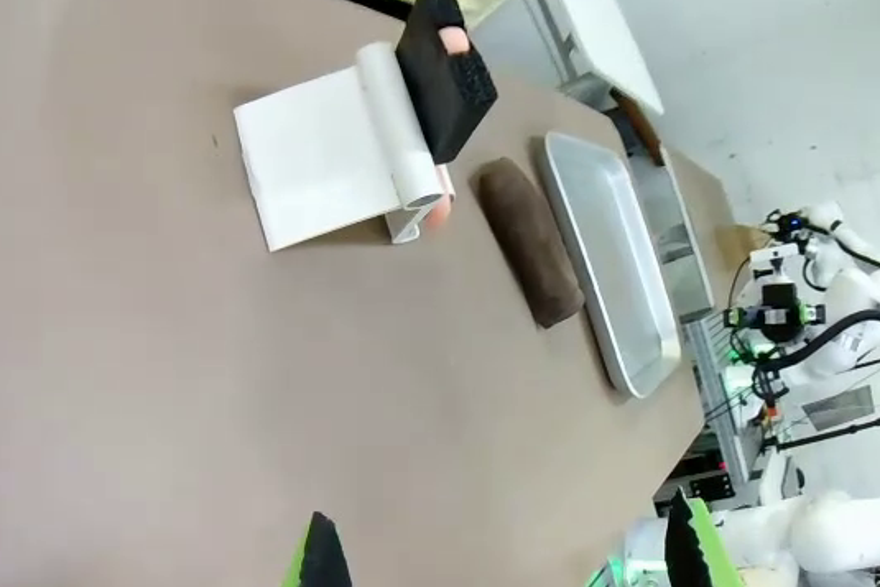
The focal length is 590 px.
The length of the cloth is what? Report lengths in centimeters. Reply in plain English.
Approximately 18.3 centimeters.

